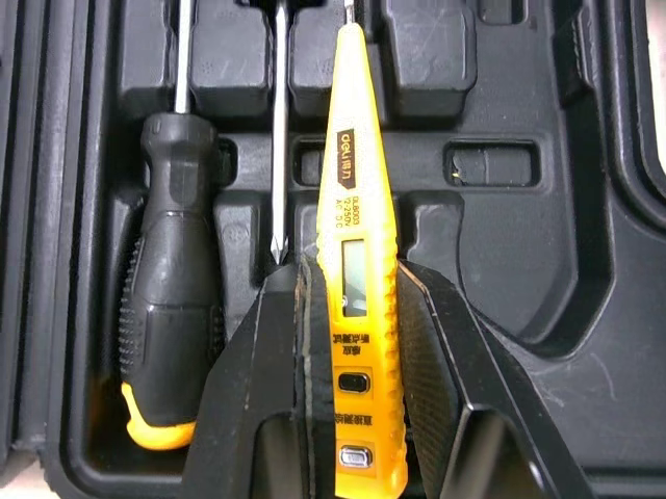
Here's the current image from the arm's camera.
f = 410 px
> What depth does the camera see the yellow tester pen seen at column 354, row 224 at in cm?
It's about 9.8 cm away.
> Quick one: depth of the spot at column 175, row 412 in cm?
9.9 cm from the camera.
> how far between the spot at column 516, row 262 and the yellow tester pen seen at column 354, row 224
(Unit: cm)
5.2 cm or so.
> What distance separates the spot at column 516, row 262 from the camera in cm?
Roughly 11.7 cm from the viewpoint.
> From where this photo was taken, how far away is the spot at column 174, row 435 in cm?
9.8 cm or so.
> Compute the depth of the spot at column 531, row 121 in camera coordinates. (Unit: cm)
Roughly 12.0 cm.
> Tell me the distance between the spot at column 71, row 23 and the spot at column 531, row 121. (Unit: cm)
Best guess: 12.9 cm.
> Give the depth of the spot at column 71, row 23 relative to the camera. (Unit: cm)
It's roughly 10.4 cm from the lens.
